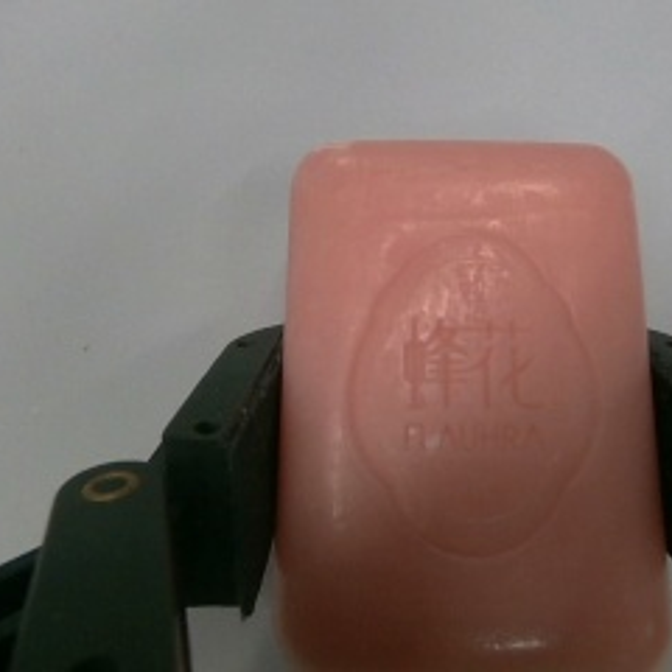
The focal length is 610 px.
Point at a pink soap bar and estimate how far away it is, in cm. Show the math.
Pixel: (474, 547)
Endpoints: (284, 407), (651, 407)
Span in pixels = 651 - 284 = 367 px
Actual span ~ 4.6 cm
Distance from the camera = focal length * actual span / span in pixels = 610 * 4.6 / 367 = 7.6 cm
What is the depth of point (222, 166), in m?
0.118
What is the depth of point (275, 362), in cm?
8.3
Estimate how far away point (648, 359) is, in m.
0.079
